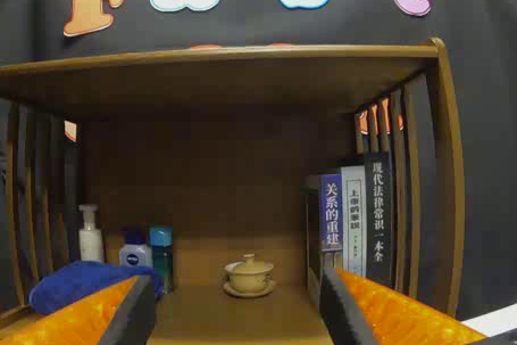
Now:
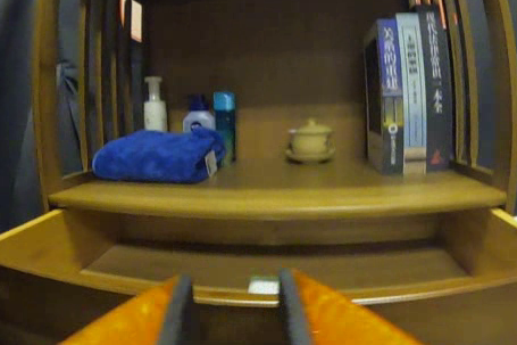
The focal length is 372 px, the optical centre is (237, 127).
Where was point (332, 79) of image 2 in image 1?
[274, 208]
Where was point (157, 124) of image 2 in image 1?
[93, 254]
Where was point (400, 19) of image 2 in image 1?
[345, 173]
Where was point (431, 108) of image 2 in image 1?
[371, 258]
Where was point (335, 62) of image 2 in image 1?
[276, 192]
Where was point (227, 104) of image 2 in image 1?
[164, 240]
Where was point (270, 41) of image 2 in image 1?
[209, 170]
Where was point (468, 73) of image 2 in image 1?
[415, 229]
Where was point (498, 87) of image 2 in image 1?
[445, 257]
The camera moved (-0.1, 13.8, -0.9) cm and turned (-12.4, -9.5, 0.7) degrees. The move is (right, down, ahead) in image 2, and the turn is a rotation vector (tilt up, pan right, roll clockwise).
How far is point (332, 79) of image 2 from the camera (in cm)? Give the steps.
Match in image 1: (274, 208)
Lens distortion: too large to triangulate
Depth ≈ 71.7 cm
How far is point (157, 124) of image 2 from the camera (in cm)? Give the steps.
Match in image 1: (93, 254)
Lens distortion: too large to triangulate
Depth ≈ 73.7 cm
